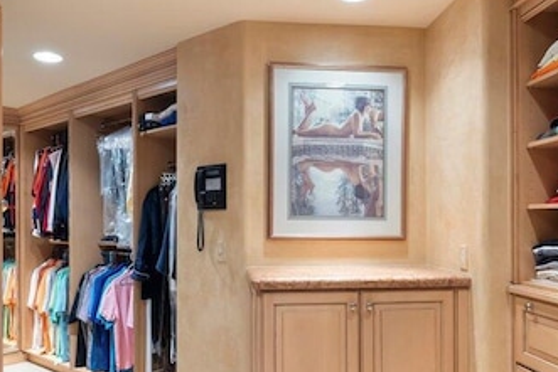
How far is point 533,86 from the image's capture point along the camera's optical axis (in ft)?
6.51

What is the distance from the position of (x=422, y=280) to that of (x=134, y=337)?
2133 millimetres

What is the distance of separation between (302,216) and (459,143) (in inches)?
34.5

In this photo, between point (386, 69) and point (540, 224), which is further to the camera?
point (386, 69)

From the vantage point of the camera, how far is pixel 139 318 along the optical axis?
3.12 metres

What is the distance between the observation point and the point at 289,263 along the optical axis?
2.45 metres

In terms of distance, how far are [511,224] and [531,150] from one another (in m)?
0.34

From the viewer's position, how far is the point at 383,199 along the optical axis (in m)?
2.50

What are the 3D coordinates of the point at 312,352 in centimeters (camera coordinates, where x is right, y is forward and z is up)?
(15, 197, -76)

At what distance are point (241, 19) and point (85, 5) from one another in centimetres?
79

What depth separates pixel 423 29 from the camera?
2584mm

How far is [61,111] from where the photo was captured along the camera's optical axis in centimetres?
382

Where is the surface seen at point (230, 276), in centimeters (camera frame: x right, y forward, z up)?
(-28, 250, -52)

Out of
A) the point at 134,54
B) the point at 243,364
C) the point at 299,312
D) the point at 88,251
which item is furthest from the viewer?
the point at 88,251

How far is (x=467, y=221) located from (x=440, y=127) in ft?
1.80

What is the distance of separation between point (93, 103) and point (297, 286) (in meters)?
2.46

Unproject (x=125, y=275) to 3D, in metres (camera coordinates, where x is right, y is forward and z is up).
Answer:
(-1.19, 3.41, -0.70)

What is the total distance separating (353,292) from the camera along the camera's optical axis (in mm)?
2000

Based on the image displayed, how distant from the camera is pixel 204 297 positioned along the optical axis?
2.60 metres

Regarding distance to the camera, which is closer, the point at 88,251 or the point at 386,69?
the point at 386,69

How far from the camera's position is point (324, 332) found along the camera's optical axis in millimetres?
1982

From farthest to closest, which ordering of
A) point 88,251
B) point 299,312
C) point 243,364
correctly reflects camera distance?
1. point 88,251
2. point 243,364
3. point 299,312

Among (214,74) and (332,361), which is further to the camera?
(214,74)
